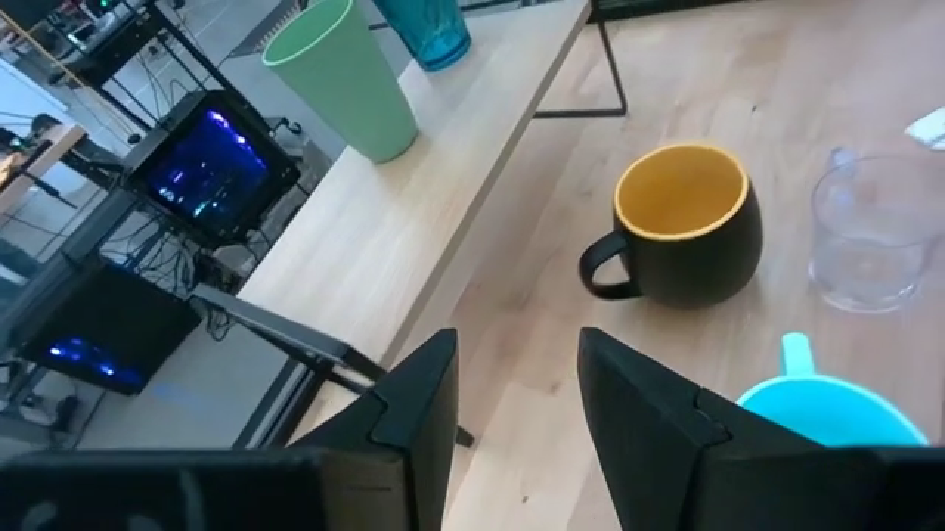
Which half of the photo, left or right, would you crop off to keep the light blue mug at <821, 406>?
left
If a robot misplaced the light blue mug at <821, 406> onto the green cup's location, which direction in the image fixes it, right or left?
right
Was the camera aimed too far right to have the green cup centred?
yes
If the image were rotated by two quarter turns, would the black mug at <687, 236> sit on the left or right?
left
